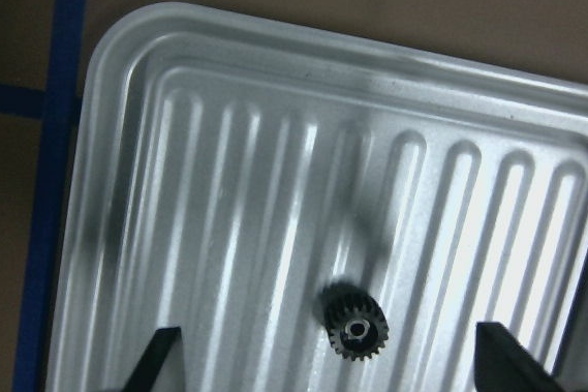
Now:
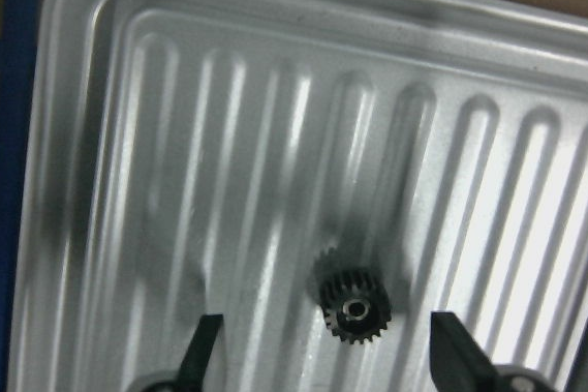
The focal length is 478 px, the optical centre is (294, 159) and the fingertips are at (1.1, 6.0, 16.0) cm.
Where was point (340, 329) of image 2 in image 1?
[343, 347]
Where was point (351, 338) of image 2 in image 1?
[353, 356]
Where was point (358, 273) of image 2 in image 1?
[358, 297]
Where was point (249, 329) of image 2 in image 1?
[261, 347]
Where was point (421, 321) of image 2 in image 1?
[414, 339]
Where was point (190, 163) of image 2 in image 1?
[210, 200]
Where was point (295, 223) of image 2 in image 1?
[302, 253]
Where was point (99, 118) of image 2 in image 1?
[131, 160]
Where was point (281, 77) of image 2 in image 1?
[291, 124]
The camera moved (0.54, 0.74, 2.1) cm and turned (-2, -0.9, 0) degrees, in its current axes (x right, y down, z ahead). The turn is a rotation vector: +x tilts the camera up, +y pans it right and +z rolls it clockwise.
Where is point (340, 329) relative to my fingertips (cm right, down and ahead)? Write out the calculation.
In image 1: (343, 347)
Lens distortion: small
Without the rotation = (343, 347) rotated by (2, 0.9, 0) degrees = (350, 328)
Parallax in x = 350 - 340 = 10 px
Pixels from centre = 350 - 294 = 56 px
Depth = (focal length * move right - pixels from centre * move ahead) / parallax = (478 * 0.54 - 56 * 2.1) / 10 = (258.12 - 117.6) / 10 = 140.52 / 10 = 14.1 cm
Right of the camera = (x - centre x) * depth / focal length = (340 - 294) * 14.1 / 478 = 1.4 cm
Down from the camera = (y - centre y) * depth / focal length = (329 - 159) * 14.1 / 478 = 5.0 cm
Offset = (right, down, depth) - fingertips = (1.4, 5.0, 14.1) - (1.1, 6.0, 16.0) = (0.3, -1.0, -1.9) cm
Between the fingers? maybe
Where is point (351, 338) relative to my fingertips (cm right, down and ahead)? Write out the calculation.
In image 1: (353, 356)
Lens distortion: small
Without the rotation = (353, 356) rotated by (2, 0.9, 0) degrees = (360, 337)
Parallax in x = 360 - 351 = 9 px, too small to triangulate
Estimated depth ≈ 15.0 cm
Right of the camera = (x - centre x) * depth / focal length = (351 - 294) * 15.0 / 478 = 1.8 cm
Down from the camera = (y - centre y) * depth / focal length = (338 - 159) * 15.0 / 478 = 5.6 cm
Offset = (right, down, depth) - fingertips = (1.8, 5.6, 15.0) - (1.1, 6.0, 16.0) = (0.7, -0.4, -1.0) cm
Between the fingers? yes
